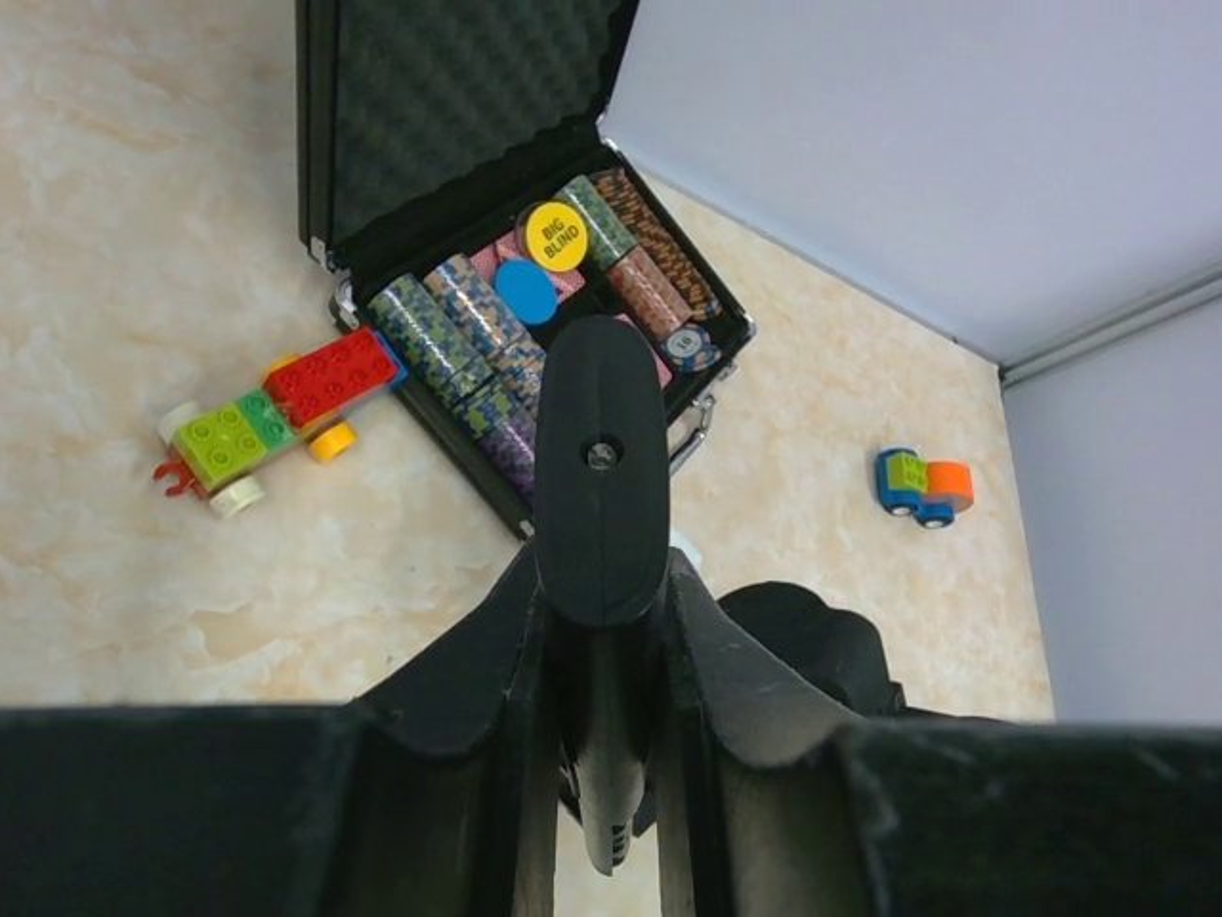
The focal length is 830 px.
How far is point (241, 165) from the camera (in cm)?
52.3
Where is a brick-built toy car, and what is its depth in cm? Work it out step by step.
Location: (224, 440)
Edge pixels: (174, 478), (392, 356)
Size in pixels = √((392 - 174)² + (478 - 356)²) = 250 px
Actual size ≈ 12.9 cm
Distance from the camera = focal length · actual size / size in pixels = 830 · 12.9 / 250 = 42.8 cm
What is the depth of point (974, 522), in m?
0.86
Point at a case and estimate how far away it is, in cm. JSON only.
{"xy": [453, 90], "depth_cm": 48.3}
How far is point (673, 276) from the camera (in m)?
0.66
